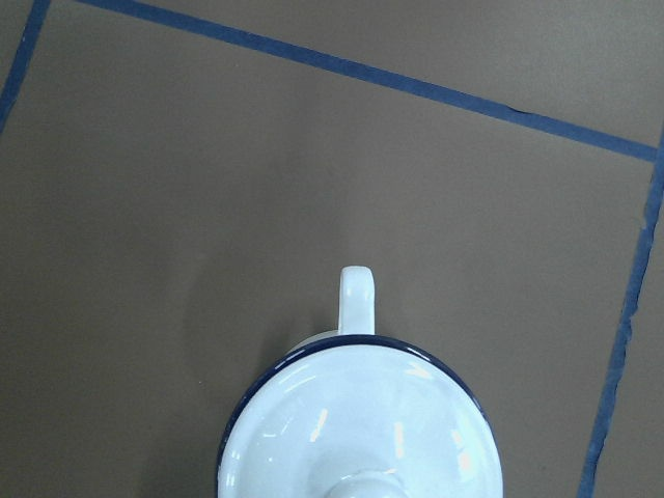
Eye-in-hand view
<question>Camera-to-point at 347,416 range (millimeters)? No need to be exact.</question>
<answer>176 mm.</answer>
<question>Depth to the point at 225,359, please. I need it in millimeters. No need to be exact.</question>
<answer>278 mm.</answer>
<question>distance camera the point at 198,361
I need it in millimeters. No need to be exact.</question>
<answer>278 mm.</answer>
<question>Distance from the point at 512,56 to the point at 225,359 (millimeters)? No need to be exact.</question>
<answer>251 mm.</answer>
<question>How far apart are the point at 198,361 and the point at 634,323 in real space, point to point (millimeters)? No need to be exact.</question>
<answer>258 mm.</answer>
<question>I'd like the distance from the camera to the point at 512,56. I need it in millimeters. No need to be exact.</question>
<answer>296 mm.</answer>
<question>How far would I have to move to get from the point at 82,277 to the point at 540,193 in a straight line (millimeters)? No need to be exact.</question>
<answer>275 mm.</answer>
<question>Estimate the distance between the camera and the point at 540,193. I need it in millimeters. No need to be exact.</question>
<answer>291 mm.</answer>
